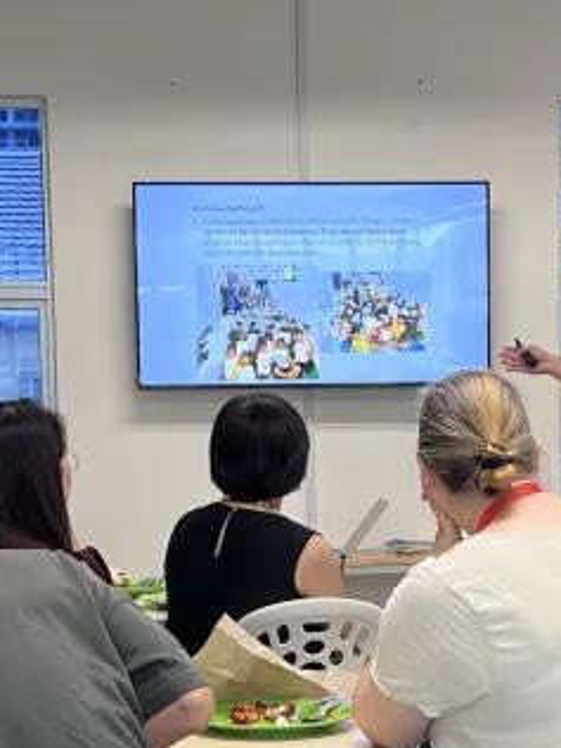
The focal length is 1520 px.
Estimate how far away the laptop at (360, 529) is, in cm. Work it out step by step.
Opposite edges: (386, 498), (341, 558)
Physical size ≈ 30.0 cm
Size in the image = √((386 − 341)² + (558 − 498)²) = 75 px
Distance from the camera = focal length × physical size / size in the image = 1520 × 30.0 / 75 = 608.0 cm
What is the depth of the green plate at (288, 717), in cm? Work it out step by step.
Opposite edges: (208, 725), (350, 713)
Physical size ≈ 25.2 cm
Size in the image = √((350 − 208)² + (725 − 713)²) = 143 px
Distance from the camera = focal length × physical size / size in the image = 1520 × 25.2 / 143 = 267.9 cm
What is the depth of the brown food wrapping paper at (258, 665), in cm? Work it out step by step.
Opposite edges: (222, 617), (336, 694)
Physical size ≈ 25.0 cm
Size in the image = √((336 − 222)² + (694 − 617)²) = 138 px
Distance from the camera = focal length × physical size / size in the image = 1520 × 25.0 / 138 = 275.4 cm
